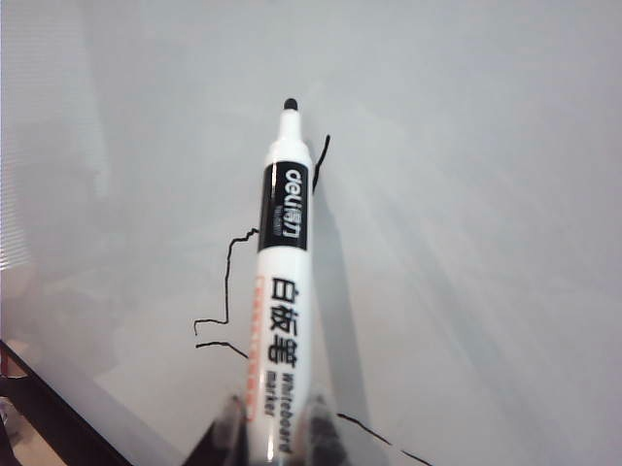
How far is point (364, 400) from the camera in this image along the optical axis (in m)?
0.191

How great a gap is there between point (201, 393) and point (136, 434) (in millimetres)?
120

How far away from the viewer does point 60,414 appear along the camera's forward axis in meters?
0.491

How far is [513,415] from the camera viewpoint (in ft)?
0.485

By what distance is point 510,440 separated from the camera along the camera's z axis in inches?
5.94

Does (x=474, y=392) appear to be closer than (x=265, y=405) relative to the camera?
No

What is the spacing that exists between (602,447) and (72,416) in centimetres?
52.0

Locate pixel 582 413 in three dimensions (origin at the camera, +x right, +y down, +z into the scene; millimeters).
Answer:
(80, 54, 133)

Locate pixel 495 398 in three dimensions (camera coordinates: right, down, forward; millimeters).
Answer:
(61, 57, 151)

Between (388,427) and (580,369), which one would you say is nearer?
(580,369)

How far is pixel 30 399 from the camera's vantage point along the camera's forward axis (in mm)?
511

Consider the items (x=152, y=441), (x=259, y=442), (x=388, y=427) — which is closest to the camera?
(x=259, y=442)

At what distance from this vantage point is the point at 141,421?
1.154ft

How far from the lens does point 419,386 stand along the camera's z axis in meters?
0.171

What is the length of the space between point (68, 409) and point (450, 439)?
47.9 cm

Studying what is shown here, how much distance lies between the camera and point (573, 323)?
0.132 meters
